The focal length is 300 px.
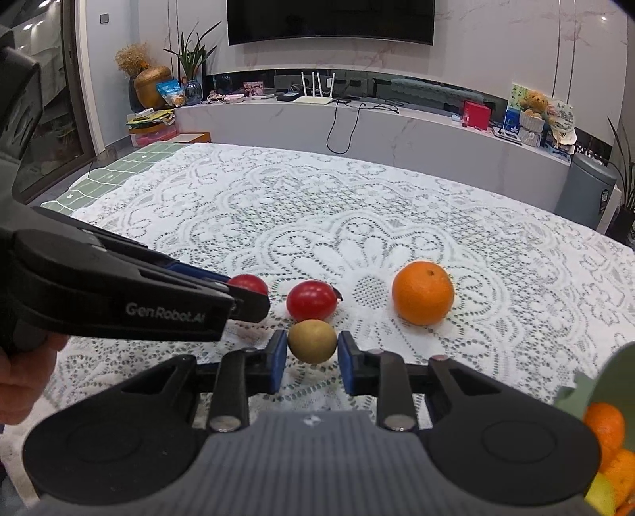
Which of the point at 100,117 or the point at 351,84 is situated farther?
the point at 100,117

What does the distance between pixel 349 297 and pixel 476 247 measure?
161mm

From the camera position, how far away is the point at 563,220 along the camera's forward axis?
341 mm

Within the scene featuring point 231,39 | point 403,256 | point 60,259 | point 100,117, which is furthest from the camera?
point 100,117

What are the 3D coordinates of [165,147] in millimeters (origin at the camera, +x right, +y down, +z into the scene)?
(-335, -273, 576)

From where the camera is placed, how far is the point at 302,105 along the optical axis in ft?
4.56

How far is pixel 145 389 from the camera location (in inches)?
2.68

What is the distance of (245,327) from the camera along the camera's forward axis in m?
0.21

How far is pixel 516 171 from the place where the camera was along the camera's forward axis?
1133 millimetres

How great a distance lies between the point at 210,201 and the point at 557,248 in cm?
45.1

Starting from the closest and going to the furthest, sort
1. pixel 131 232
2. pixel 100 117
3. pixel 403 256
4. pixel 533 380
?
pixel 533 380 < pixel 403 256 < pixel 131 232 < pixel 100 117

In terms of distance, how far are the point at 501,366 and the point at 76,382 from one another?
1.035ft

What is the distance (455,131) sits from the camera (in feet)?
3.84

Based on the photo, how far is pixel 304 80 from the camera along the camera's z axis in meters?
1.47

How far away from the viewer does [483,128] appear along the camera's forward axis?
3.912 ft

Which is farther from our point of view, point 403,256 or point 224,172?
point 224,172

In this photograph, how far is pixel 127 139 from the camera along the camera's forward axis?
2.11 meters

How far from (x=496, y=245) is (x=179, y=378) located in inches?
12.85

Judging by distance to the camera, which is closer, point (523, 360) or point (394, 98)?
point (523, 360)

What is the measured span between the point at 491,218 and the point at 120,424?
1.324ft

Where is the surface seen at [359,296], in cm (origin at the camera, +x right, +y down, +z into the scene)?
(3.6, 2.3, 23.1)

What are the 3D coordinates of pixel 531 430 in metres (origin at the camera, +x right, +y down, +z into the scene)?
(0.047, 0.035, 0.044)

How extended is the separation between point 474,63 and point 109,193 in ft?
5.40
